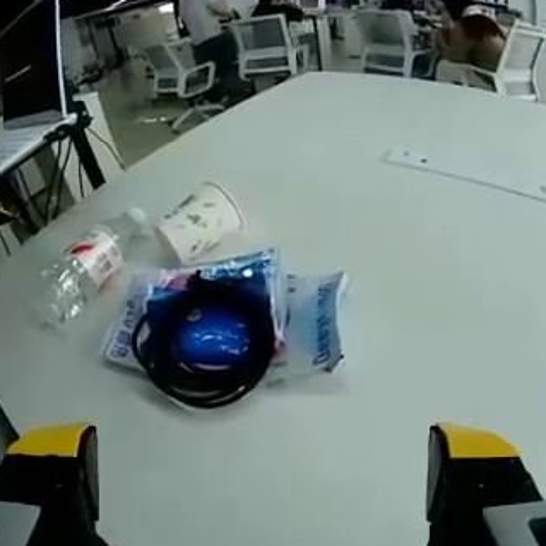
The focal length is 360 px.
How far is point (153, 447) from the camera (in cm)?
24.0
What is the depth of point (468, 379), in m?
0.232
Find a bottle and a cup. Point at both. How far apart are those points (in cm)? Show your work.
Bottle: pixel (93, 261), depth ≈ 36.4 cm
Cup: pixel (207, 214), depth ≈ 37.2 cm
Gap across the image ≈ 13.4 cm
Depth gap = 37.2 − 36.4 = 0.8 cm
Straight-line distance = √(gap across the image² + depth gap²) = √(13.4² + 0.8²) = 13.4 cm
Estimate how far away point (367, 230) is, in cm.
38.7
